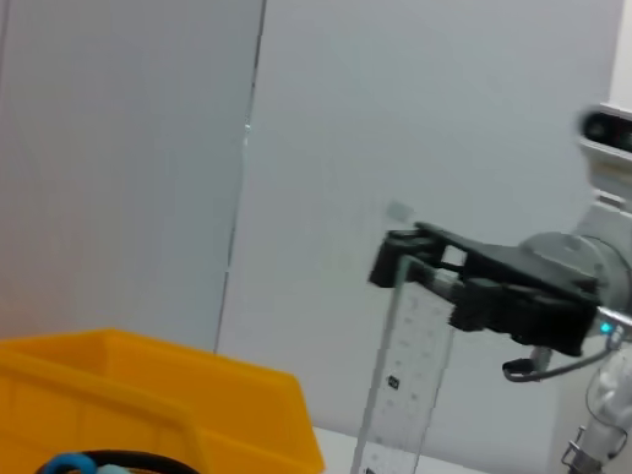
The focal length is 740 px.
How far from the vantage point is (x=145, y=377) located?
0.62 metres

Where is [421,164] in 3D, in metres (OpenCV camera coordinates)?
(0.122, -0.083, 0.863)

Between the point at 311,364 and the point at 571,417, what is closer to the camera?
the point at 311,364

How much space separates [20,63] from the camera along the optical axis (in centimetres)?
55.4

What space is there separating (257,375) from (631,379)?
1.56 meters

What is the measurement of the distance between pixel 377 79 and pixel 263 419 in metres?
0.46

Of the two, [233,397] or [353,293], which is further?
[353,293]

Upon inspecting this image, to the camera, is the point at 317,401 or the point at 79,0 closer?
the point at 79,0

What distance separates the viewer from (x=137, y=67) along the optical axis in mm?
692

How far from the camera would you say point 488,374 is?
2.761 ft

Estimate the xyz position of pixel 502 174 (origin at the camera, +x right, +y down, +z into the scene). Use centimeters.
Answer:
(20.8, -6.9, 84.0)

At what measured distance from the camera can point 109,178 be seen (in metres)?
0.67

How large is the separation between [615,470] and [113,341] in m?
2.19

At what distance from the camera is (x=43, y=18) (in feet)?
1.88

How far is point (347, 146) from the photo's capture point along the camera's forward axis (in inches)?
34.94

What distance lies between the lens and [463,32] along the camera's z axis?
2.794ft

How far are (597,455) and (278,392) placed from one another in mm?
1641

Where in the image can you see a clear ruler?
[395, 429]
